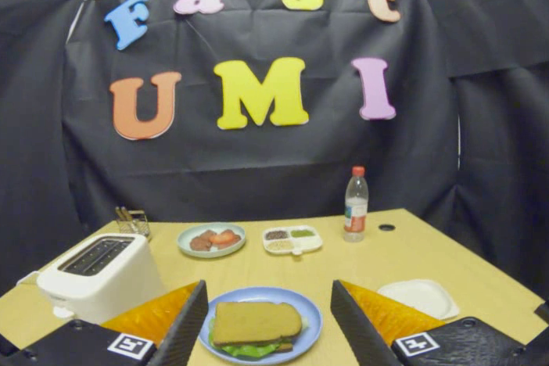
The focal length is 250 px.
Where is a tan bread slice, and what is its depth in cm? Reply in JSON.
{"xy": [250, 321], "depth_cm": 29.9}
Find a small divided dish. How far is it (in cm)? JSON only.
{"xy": [292, 239], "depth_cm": 68.2}
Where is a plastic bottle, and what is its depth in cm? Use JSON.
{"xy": [358, 184], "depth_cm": 63.6}
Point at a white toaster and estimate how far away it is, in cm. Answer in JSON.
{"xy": [101, 278], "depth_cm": 24.0}
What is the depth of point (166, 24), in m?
0.829
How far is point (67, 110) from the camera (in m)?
0.783
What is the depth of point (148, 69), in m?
0.863
